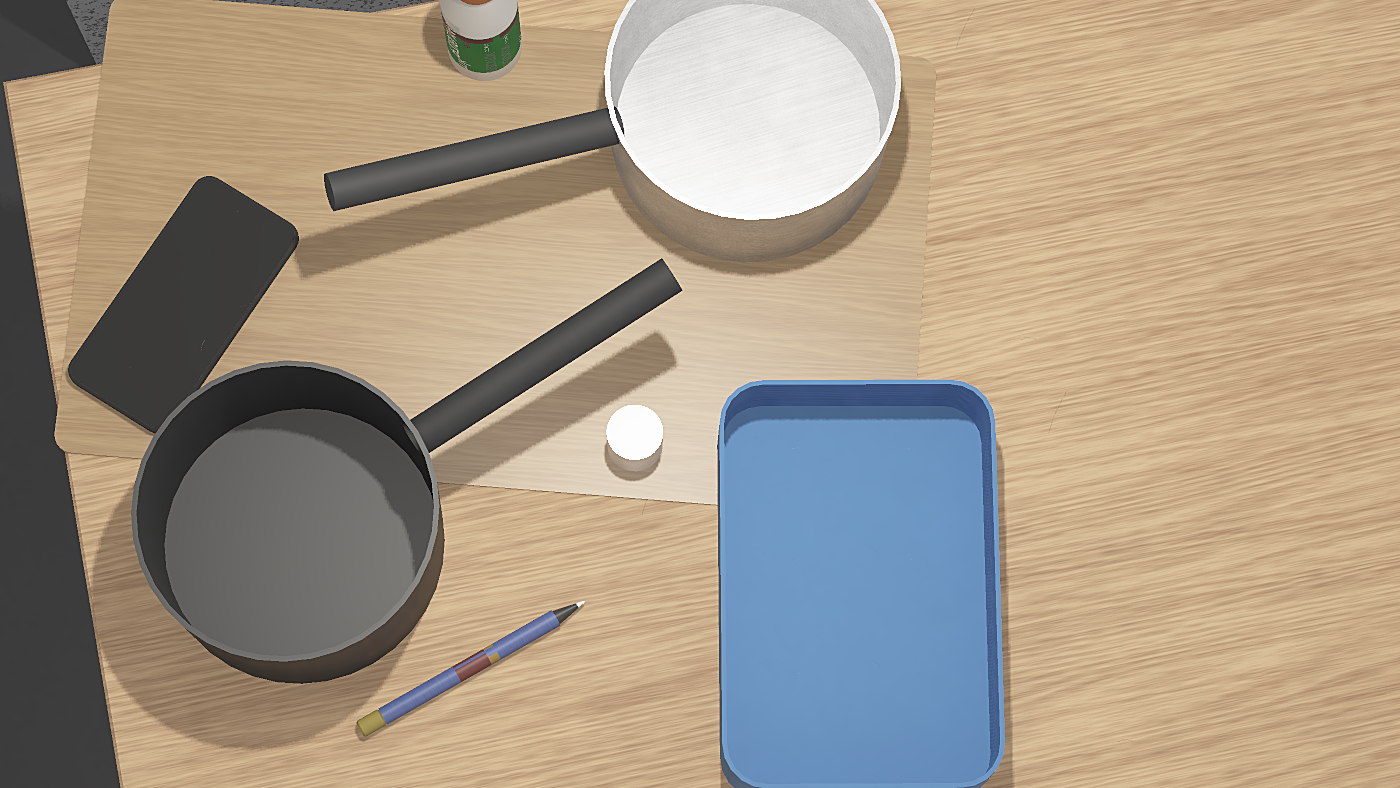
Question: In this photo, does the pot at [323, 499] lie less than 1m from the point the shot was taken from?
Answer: No

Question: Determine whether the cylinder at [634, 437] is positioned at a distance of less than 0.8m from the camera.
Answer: No

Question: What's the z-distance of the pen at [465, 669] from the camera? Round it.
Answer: 1.9m

